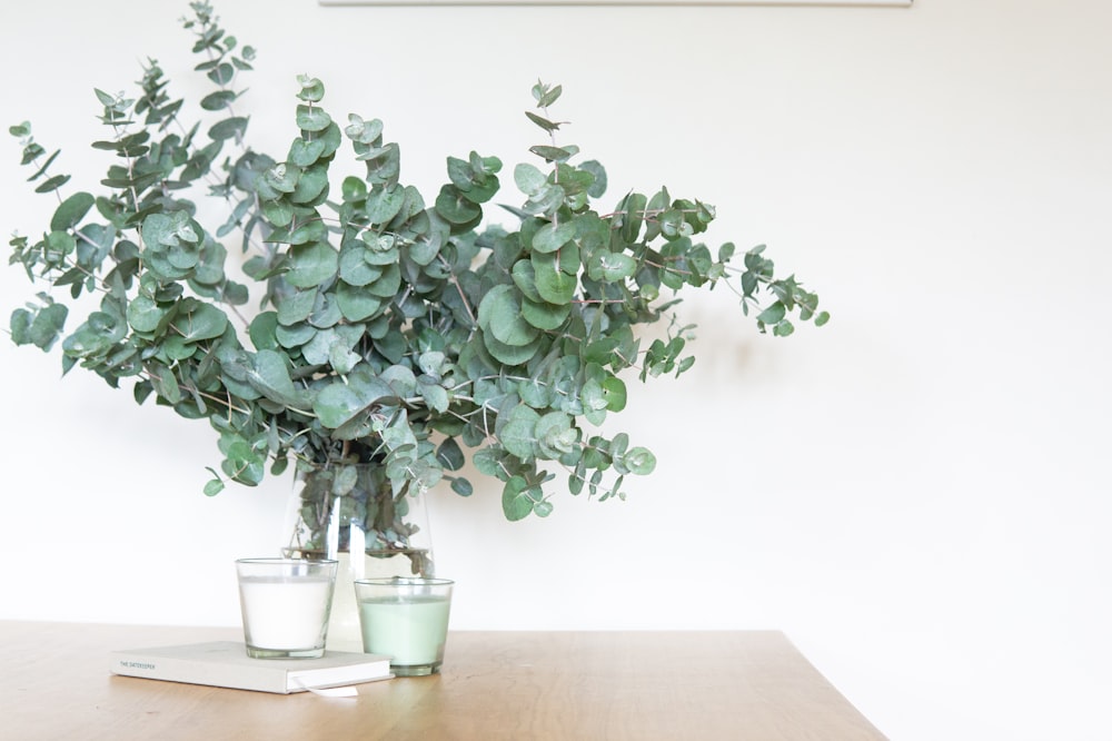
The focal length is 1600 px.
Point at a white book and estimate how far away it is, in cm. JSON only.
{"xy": [247, 668], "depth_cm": 119.4}
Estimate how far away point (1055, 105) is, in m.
1.59
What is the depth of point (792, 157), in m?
1.61
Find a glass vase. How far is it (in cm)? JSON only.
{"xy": [358, 536], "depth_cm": 132.2}
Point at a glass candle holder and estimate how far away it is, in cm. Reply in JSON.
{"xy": [286, 605], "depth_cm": 123.0}
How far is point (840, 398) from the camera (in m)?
1.58
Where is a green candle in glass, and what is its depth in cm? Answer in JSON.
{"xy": [405, 621], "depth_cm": 127.4}
